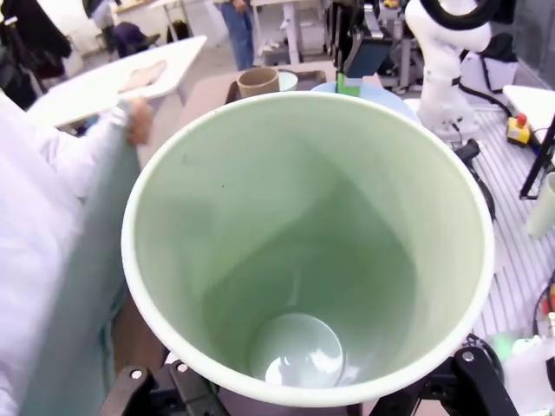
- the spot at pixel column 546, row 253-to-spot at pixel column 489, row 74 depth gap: 1.19 m
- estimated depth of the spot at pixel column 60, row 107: 1.27 m
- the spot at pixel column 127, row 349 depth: 0.46 m
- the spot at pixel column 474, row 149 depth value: 0.76 m
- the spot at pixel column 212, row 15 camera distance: 3.33 m
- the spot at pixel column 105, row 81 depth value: 1.32 m
